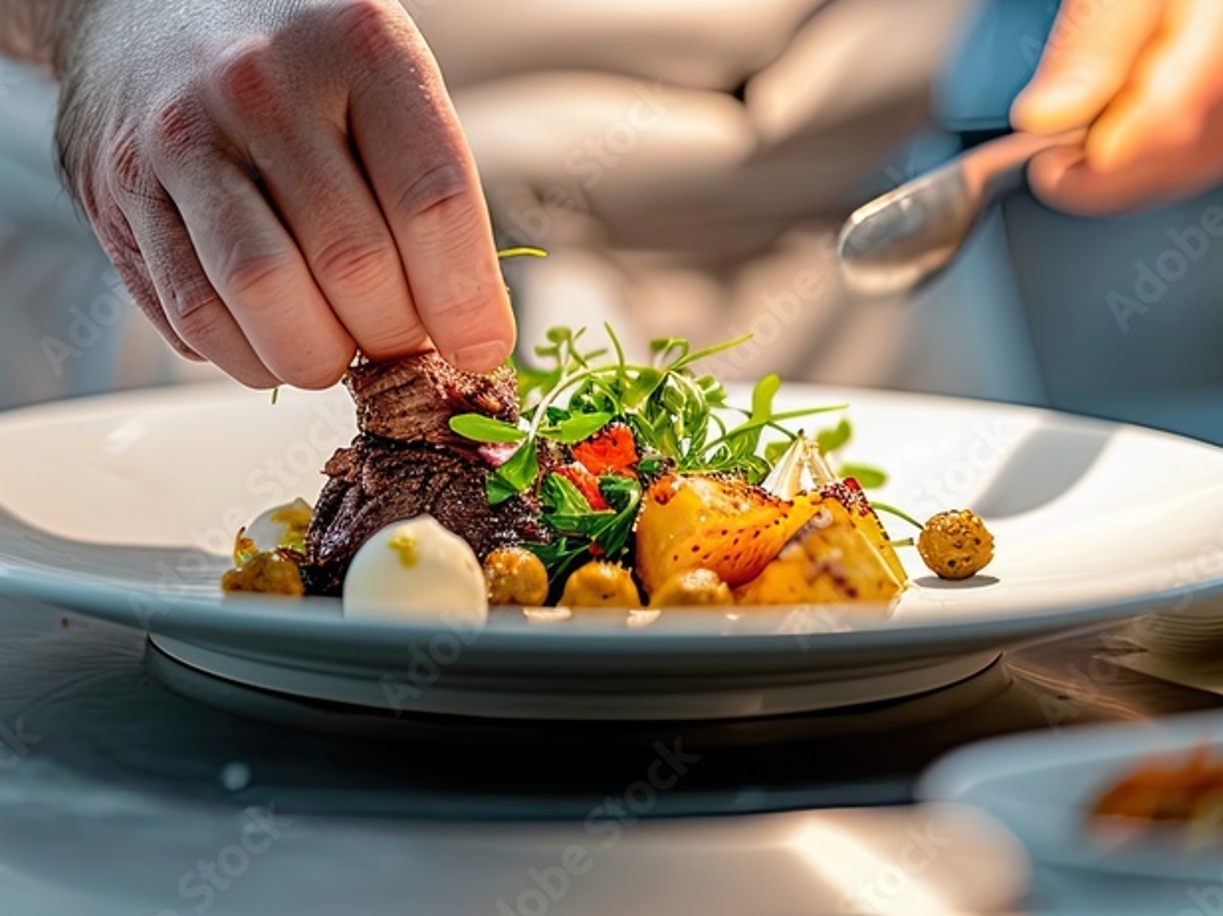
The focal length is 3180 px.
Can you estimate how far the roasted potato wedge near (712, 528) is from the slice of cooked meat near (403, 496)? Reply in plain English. About 7.3 centimeters, straight-line.
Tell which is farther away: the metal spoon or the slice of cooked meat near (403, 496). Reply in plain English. The metal spoon, by depth.
